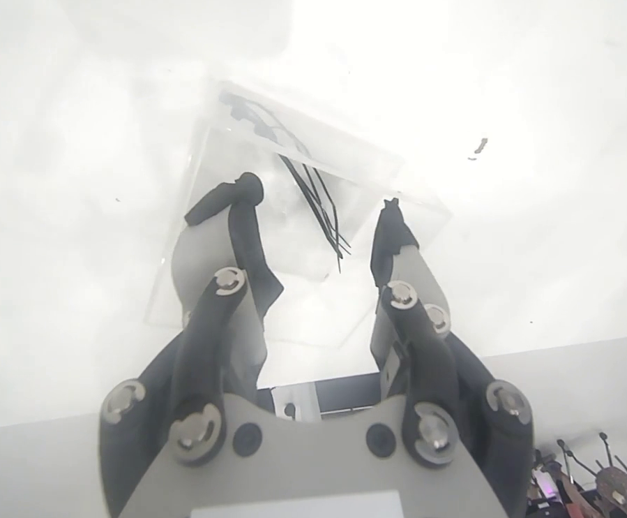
Q1. So which is further, the surface at 316,167 or the surface at 133,404? Answer in a sentence.
A1. Comparing the surface at 133,404 and the surface at 316,167, the more distant object is the surface at 316,167.

Q2. Which is at less depth: the surface at 107,417 or the surface at 559,15? Answer in a sentence.
A2. Weighing the surface at 107,417 against the surface at 559,15 for camera distance, the nearer is the surface at 107,417.

Q3. I'd like to know the distance between the surface at 559,15 and the surface at 334,65. Answer in a sentence.
A3. The Euclidean distance from the surface at 559,15 to the surface at 334,65 measures 9.0 cm.

Q4. Tell me how far into the scene the surface at 334,65 sits, measured from the camera. Answer in a sentence.
A4. The surface at 334,65 is at a depth of 11.0 cm.

Q5. quick q: the surface at 448,126 under 6 cm from the cam? (Y/N)
A5. N

